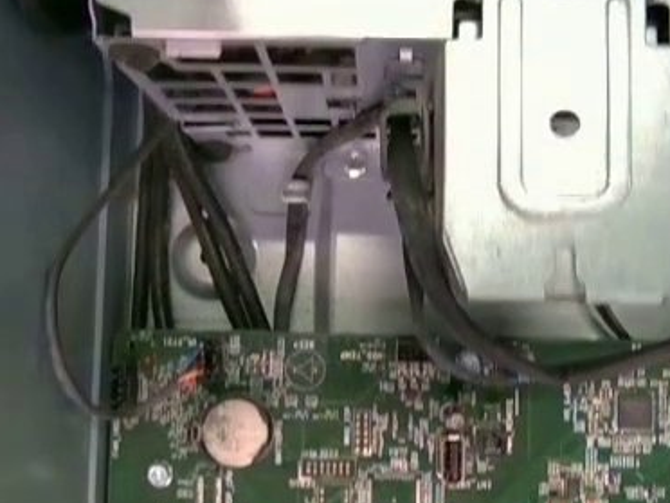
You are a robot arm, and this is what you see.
Seen from the camera, the spot at pixel column 236, row 62 lies at a depth of 16.5 cm.
The z-distance from the camera to the green motherboard near column 604, row 467 is 21.3 cm.
Looking through the camera, the spot at pixel column 231, row 139 is about 23.7 cm away.
Of the spot at pixel column 404, row 179 and the spot at pixel column 328, row 363, the lower depth value goes to the spot at pixel column 404, row 179.
The spot at pixel column 593, row 374 appears at a camera distance of 20.6 cm.
The distance between the camera and the spot at pixel column 380, row 442 comes out to 21.7 cm.
The segment joining the spot at pixel column 544, row 390 and the spot at pixel column 236, row 62 has a length of 13.2 cm.
